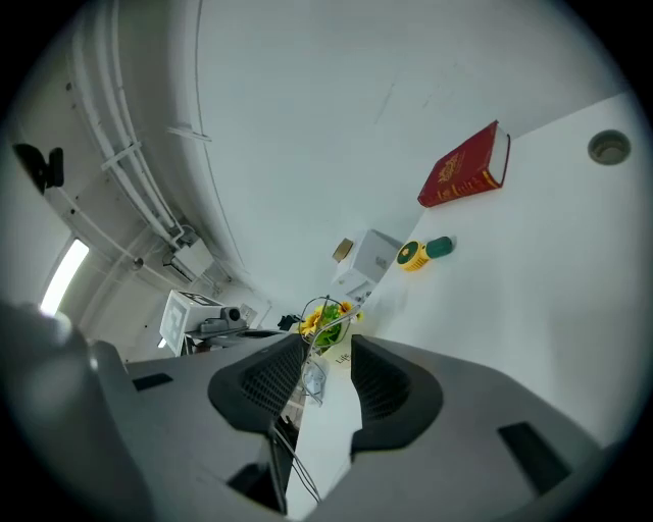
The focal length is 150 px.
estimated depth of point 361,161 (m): 0.589
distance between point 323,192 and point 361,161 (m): 0.276
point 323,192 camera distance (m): 0.805
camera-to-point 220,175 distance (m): 1.085
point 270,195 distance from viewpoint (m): 1.014
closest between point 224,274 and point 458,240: point 458,240
